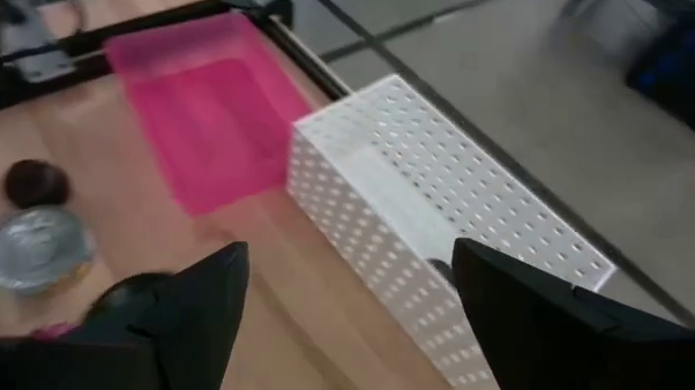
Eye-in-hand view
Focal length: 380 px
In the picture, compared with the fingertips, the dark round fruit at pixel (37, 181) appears higher.
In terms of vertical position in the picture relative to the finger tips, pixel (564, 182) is further up.
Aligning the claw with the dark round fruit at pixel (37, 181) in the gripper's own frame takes 29.4 cm left and 6.0 cm down.
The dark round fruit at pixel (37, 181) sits 39.3 cm from the gripper's fingertips.
